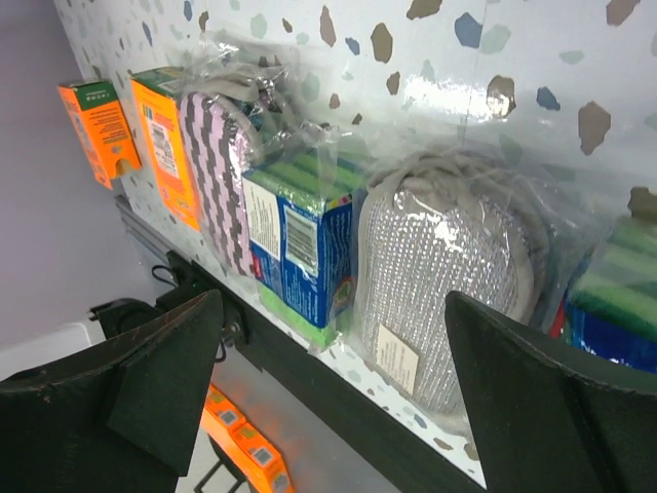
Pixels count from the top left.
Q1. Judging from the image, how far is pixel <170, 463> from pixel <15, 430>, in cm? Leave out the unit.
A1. 5.8

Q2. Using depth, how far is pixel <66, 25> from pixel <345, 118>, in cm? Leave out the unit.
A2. 49.7

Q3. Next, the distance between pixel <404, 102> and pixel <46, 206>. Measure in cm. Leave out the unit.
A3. 67.0

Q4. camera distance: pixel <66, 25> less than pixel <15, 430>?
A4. nope

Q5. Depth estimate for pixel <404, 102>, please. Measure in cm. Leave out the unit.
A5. 22.0

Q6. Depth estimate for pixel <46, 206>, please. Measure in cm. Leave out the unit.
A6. 65.2

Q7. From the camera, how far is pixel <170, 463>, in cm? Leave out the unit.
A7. 10.3

